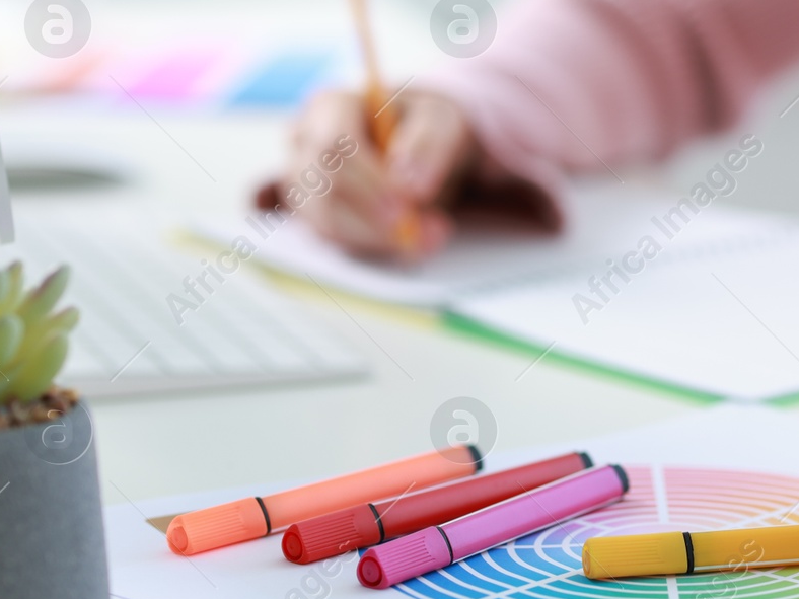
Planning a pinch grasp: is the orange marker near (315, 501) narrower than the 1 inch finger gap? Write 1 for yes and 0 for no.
1

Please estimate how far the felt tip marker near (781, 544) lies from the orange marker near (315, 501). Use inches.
Around 6.4 inches.

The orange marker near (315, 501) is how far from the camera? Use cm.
82.0 centimetres, roughly.

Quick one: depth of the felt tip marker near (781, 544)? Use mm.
I'd say 784 millimetres.

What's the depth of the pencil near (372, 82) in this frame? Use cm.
That's 126.0 centimetres.

